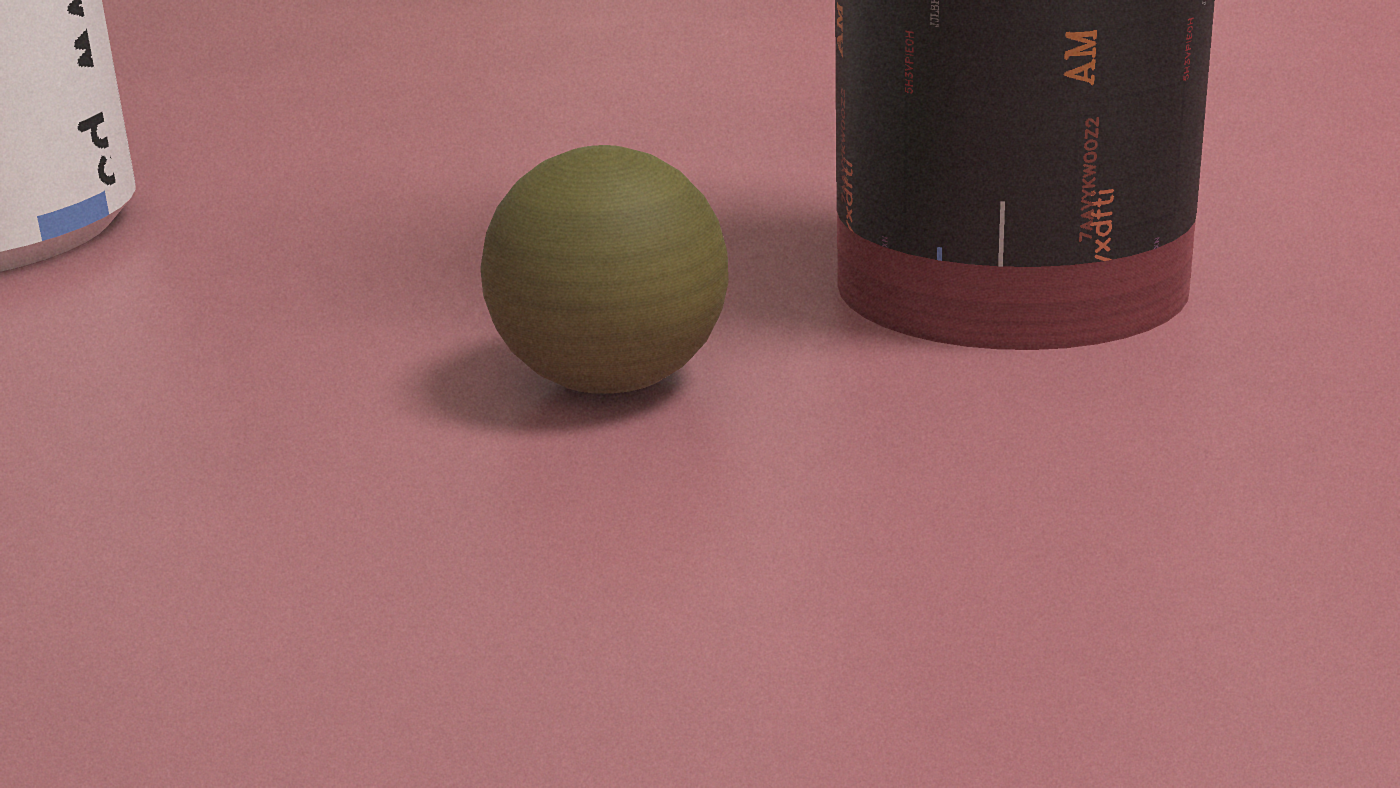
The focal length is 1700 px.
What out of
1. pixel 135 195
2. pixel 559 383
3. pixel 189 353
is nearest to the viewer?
pixel 559 383

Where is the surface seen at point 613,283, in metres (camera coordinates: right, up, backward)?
(-0.013, 0.017, -0.255)

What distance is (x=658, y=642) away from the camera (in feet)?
0.688

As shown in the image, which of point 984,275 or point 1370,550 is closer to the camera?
point 1370,550

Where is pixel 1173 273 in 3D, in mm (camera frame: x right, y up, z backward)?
(82, 21, -294)

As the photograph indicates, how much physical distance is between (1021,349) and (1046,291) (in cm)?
1.1

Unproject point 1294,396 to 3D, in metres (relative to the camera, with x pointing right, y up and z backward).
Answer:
(0.094, 0.000, -0.267)

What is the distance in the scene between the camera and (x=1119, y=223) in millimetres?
281

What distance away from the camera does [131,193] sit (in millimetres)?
370

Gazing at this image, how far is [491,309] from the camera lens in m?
0.268

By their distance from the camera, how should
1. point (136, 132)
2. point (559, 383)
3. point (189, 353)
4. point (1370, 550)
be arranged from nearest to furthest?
point (1370, 550) → point (559, 383) → point (189, 353) → point (136, 132)

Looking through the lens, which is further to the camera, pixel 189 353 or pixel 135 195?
pixel 135 195

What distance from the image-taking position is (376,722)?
0.197 meters

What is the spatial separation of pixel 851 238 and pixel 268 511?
0.115 metres

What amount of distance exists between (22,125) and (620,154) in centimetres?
14.0

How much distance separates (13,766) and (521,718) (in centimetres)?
5.7

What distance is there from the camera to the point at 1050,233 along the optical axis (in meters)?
0.280

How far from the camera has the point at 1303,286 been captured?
0.310 meters

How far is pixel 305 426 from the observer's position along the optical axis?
0.272 m

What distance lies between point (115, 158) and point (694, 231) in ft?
0.524

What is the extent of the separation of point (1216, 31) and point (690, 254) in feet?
0.968

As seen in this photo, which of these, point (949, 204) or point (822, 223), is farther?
point (822, 223)

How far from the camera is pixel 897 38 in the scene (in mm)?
277
